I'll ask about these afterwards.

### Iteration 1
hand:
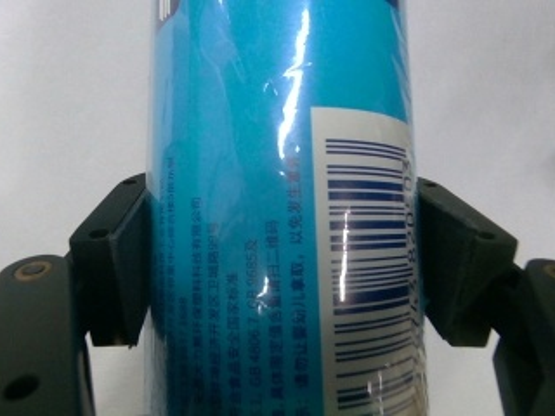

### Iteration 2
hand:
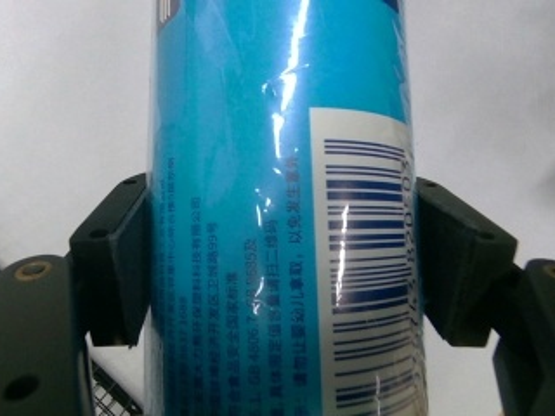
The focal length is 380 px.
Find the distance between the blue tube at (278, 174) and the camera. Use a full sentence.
The distance between the camera and the blue tube at (278, 174) comes out to 7.3 centimeters.

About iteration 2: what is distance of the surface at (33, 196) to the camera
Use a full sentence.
The surface at (33, 196) sits 20.9 centimeters from the camera.

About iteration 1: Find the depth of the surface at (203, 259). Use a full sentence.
Measured from the camera, the surface at (203, 259) is 7.3 centimeters away.

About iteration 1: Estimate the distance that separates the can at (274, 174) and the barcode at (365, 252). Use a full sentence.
The vector from the can at (274, 174) to the barcode at (365, 252) has a length of 2.3 centimeters.

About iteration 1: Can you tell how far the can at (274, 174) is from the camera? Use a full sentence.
The can at (274, 174) is at a depth of 7.2 centimeters.

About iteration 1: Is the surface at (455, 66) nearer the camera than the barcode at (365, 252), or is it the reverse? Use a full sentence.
In the depth comparison of the surface at (455, 66) and the barcode at (365, 252), the closer one is the barcode at (365, 252).

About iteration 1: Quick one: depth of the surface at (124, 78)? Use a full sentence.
Measured from the camera, the surface at (124, 78) is 16.7 centimeters away.

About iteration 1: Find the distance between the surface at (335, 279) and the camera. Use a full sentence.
The distance between the lens and the surface at (335, 279) is 7.1 centimeters.

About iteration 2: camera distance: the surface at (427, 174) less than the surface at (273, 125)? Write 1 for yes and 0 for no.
0

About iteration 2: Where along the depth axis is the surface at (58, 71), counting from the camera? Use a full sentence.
The surface at (58, 71) sits 21.6 centimeters from the camera.

